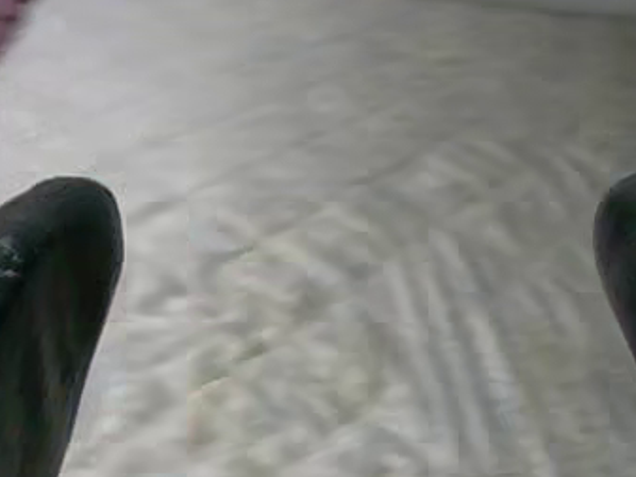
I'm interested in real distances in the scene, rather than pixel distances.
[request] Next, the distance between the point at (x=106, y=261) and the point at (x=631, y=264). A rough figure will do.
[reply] That's roughly 66mm.
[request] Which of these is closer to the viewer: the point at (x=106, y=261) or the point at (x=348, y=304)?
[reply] Should be the point at (x=106, y=261).
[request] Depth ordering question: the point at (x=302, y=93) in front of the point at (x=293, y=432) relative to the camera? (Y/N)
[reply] N
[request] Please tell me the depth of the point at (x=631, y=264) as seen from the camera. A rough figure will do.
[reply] It's about 95mm away.
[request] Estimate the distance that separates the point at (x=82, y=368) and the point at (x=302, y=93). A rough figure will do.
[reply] 923mm
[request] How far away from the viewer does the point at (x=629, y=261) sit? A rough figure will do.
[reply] Close to 96mm.
